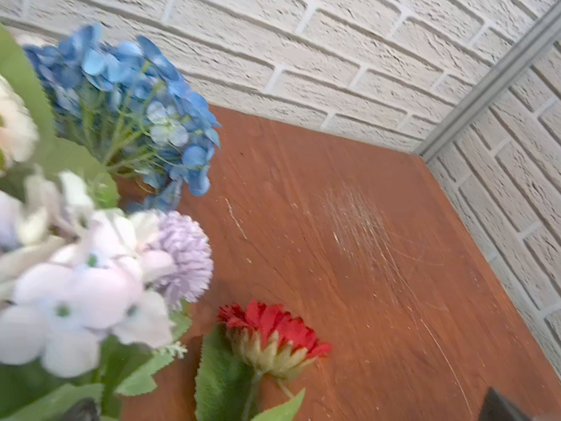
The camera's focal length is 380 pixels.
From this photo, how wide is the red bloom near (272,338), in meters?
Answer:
That'd be about 0.045 m.
